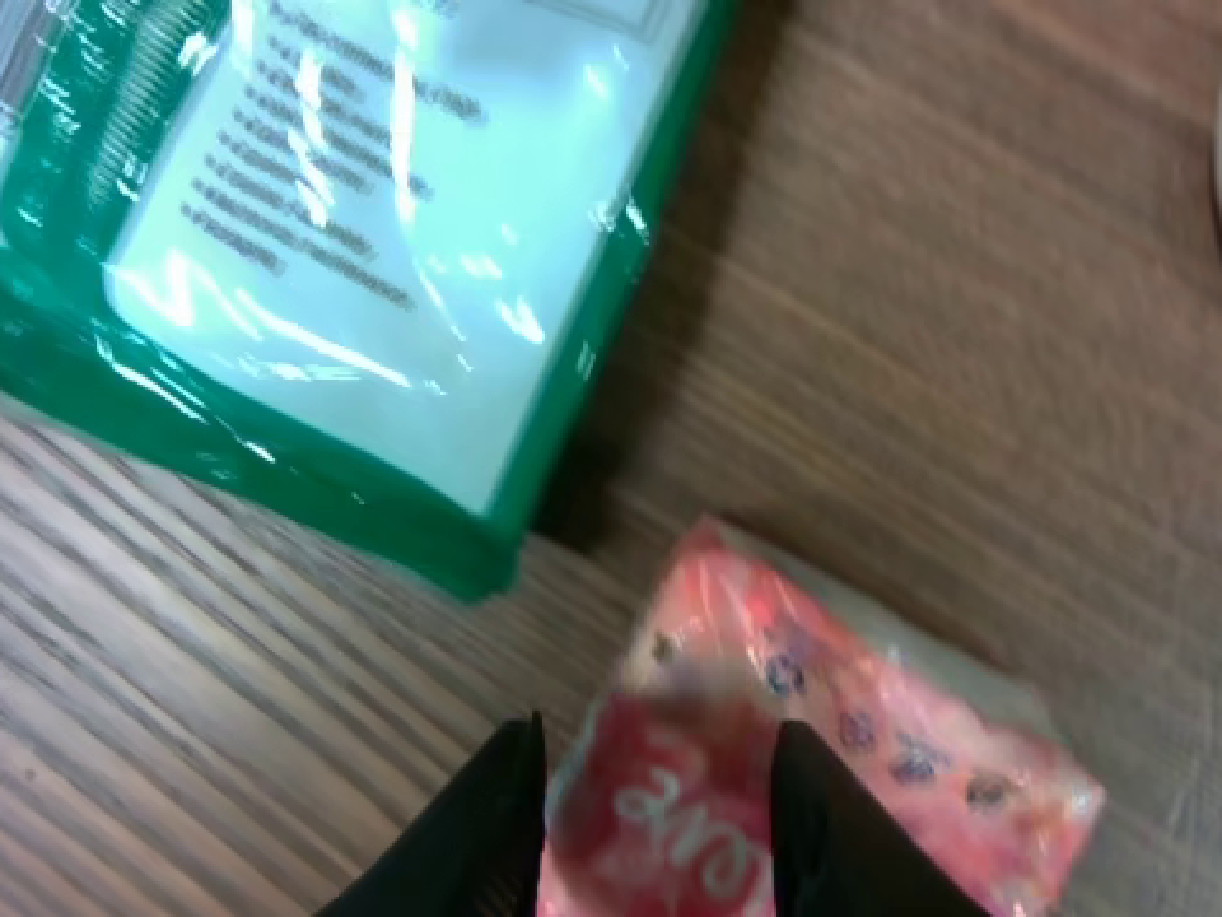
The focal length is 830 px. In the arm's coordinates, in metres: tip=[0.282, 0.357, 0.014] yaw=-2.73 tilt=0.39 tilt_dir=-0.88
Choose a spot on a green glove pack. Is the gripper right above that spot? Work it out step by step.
Green glove pack: at (253, 225)
Going straight down, the gripper lands at: (654, 760)
Error right in the image ≈ -0.054 m
Error up in the image ≈ 0.064 m
Image right, in the arm's axes = (cos(yaw), sin(yaw)) = (cos(-2.73), sin(-2.73)) = (-0.916, -0.400)
Image up, in the arm's axes = (-sin(yaw), cos(yaw)) = (0.400, -0.916)
Move = error right × image right + error up × image up = -0.054 × (-0.916, -0.400) + 0.064 × (0.400, -0.916) = (0.075, -0.037) m
New position = tip + move = (0.282, 0.357) + (0.075, -0.037) = (0.357, 0.320) m
Distance to move = √(0.075² + (-0.037)²) = 0.084 m
Lined up (within 0.02 m)? 0.084 ≥ 0.02, so no
